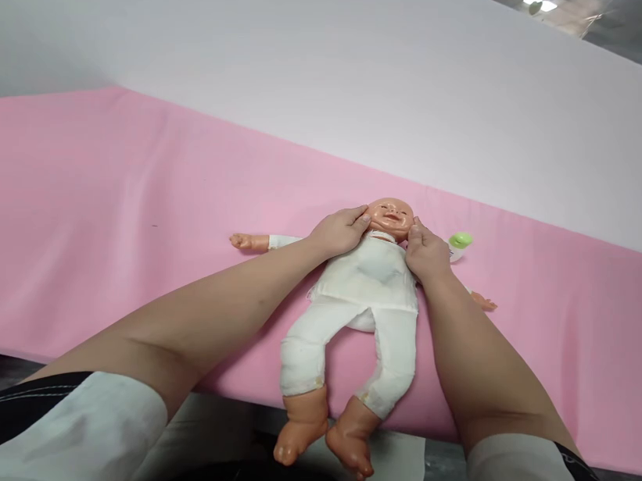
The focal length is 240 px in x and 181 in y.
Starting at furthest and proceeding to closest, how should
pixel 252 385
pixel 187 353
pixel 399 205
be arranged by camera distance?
pixel 399 205 → pixel 252 385 → pixel 187 353

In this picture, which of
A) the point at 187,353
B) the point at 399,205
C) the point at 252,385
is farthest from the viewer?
the point at 399,205

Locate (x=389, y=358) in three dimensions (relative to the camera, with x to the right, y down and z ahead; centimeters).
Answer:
(8.1, 18.4, 27.1)

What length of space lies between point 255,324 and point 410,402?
23.8 cm

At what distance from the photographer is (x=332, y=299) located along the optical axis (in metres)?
0.333

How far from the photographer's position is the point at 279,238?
1.404 ft

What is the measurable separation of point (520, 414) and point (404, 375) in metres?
0.126

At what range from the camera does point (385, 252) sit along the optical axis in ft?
1.275

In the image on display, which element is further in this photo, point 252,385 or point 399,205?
point 399,205

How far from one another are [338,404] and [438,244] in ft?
1.031

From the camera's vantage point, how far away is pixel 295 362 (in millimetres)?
267

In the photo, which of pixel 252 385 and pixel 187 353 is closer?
pixel 187 353

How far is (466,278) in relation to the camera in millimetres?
501

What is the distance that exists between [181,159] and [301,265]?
483mm

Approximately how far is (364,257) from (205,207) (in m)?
0.332

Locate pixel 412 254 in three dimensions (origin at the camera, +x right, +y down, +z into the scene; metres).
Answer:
(0.152, 0.031, 0.381)

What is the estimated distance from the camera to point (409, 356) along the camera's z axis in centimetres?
27.4

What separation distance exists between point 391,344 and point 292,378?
11.8cm

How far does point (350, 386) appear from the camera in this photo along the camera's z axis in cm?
29.0

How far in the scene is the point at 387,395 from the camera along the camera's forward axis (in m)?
0.245

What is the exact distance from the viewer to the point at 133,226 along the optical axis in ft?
1.506

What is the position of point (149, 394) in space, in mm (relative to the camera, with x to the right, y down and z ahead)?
(-124, 152, 205)
